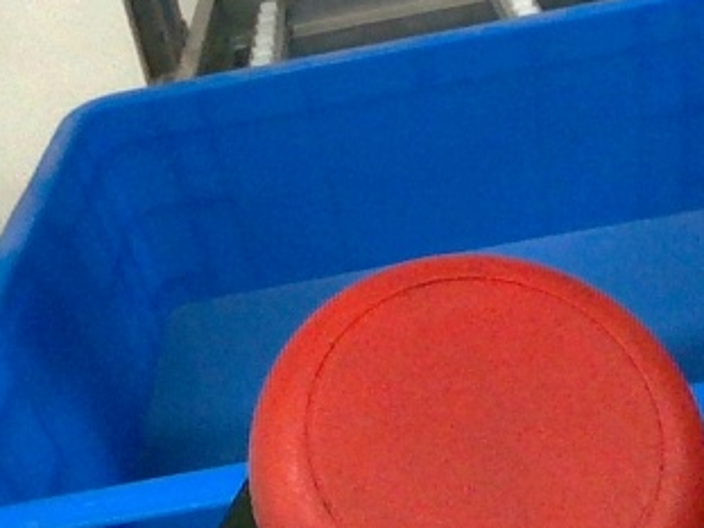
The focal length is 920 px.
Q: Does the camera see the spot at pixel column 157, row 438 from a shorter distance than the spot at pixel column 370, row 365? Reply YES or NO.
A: NO
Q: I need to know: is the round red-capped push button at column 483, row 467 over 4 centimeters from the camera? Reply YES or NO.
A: YES
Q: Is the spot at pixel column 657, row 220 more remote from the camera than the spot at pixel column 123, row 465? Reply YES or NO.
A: YES
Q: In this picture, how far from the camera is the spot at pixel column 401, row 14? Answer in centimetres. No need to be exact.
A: 113 centimeters
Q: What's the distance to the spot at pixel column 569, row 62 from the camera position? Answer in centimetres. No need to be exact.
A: 54 centimeters
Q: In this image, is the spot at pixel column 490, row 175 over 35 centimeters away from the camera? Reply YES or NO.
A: YES
